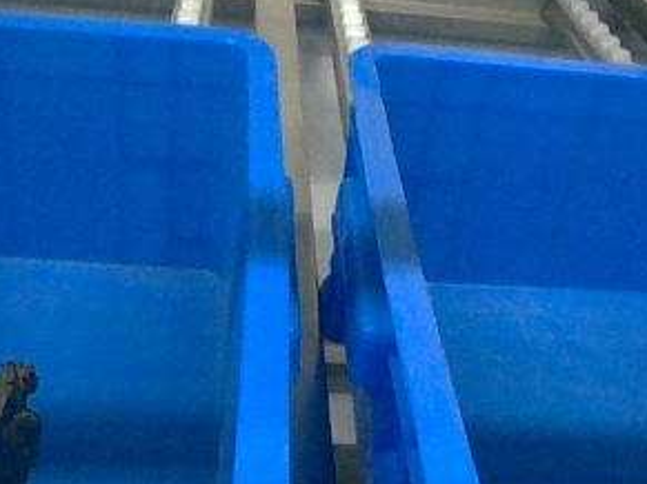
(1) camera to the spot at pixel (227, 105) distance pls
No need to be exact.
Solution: roughly 48 centimeters
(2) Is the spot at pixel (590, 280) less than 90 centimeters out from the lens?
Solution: yes
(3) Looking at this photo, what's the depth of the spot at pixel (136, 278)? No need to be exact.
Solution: roughly 54 centimeters
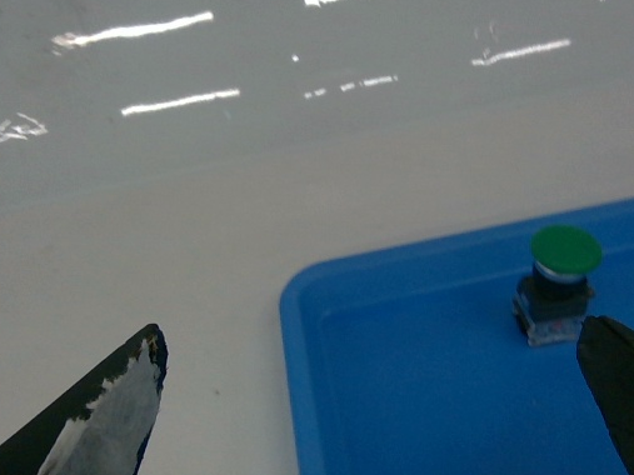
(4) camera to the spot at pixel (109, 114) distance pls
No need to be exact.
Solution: roughly 53 centimeters
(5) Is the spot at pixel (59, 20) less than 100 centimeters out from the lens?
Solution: yes
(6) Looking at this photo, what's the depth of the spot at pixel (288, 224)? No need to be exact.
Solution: roughly 46 centimeters
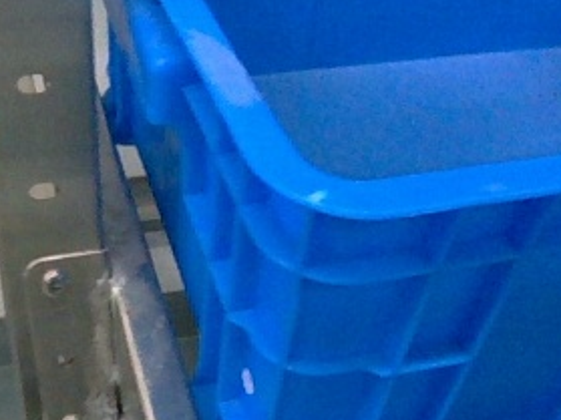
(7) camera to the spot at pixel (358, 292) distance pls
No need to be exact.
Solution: roughly 25 centimeters
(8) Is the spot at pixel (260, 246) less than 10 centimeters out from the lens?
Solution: no
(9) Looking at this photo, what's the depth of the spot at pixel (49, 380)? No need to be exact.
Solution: roughly 41 centimeters
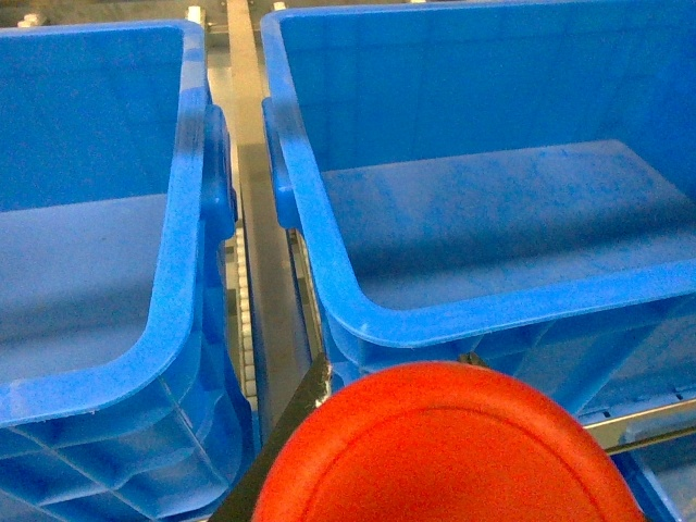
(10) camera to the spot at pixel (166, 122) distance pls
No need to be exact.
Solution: roughly 38 centimeters
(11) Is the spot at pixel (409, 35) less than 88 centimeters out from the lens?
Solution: yes
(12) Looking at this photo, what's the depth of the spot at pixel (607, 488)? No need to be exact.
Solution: roughly 6 centimeters
